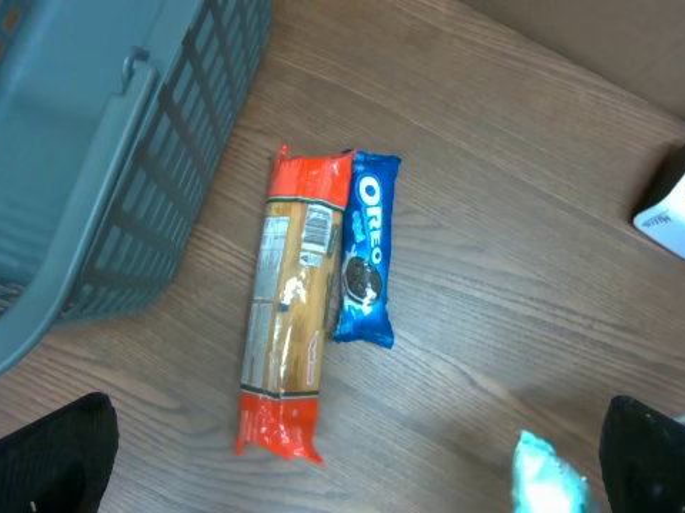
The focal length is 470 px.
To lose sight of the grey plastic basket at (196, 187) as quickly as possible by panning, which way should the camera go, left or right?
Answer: right
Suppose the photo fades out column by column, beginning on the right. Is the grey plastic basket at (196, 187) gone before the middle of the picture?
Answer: no
